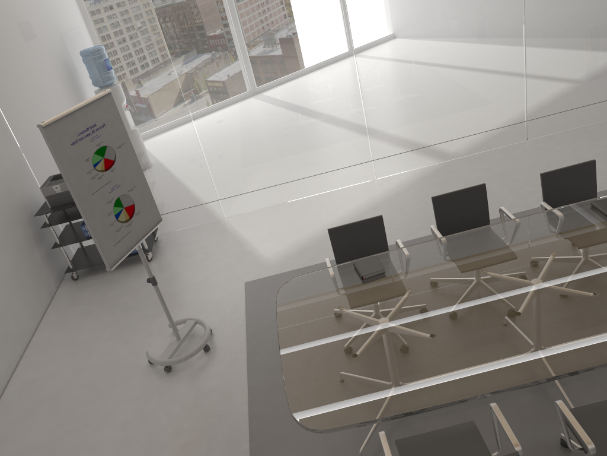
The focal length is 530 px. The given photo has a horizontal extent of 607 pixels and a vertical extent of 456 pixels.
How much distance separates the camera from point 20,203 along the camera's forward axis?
17.8 ft

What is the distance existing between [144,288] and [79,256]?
121 centimetres

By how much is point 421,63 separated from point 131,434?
459 centimetres

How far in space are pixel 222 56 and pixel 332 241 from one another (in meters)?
2.68

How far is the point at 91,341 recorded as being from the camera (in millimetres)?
4747

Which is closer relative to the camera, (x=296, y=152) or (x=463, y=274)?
(x=463, y=274)

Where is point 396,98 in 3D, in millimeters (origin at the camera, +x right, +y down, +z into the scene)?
(1050, -1450, 5911)

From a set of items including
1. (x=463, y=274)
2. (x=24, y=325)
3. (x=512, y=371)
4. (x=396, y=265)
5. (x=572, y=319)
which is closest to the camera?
(x=512, y=371)

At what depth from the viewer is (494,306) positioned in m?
2.90

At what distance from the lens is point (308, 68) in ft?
18.5

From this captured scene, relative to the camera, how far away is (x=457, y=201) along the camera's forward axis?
13.1 feet

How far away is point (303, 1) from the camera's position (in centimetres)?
534

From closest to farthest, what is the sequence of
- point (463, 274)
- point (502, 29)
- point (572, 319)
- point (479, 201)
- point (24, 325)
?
point (572, 319), point (463, 274), point (479, 201), point (24, 325), point (502, 29)

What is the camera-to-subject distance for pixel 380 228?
154 inches

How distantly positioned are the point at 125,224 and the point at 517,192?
12.5 feet

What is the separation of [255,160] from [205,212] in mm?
886

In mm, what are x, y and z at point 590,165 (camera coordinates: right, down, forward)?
(2133, -461, 3912)

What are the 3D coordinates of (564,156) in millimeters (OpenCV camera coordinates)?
(2870, -785, 5779)

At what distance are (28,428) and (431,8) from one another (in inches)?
210

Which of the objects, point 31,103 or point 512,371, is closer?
point 512,371

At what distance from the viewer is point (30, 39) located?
5.21 m

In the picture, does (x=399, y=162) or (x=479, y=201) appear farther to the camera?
(x=399, y=162)

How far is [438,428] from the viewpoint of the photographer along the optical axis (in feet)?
10.3
